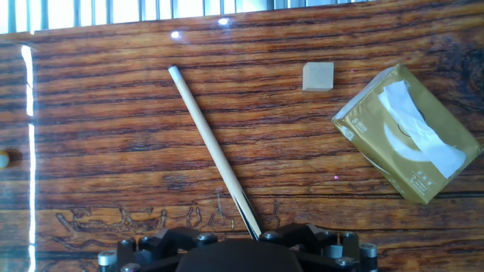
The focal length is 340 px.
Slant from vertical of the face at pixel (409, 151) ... 57 degrees
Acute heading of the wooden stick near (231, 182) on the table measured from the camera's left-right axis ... 63 degrees
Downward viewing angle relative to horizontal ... 90 degrees
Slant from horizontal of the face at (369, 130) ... 5 degrees
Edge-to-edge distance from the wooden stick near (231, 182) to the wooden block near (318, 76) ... 5 inches
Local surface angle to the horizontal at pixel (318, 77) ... 1 degree
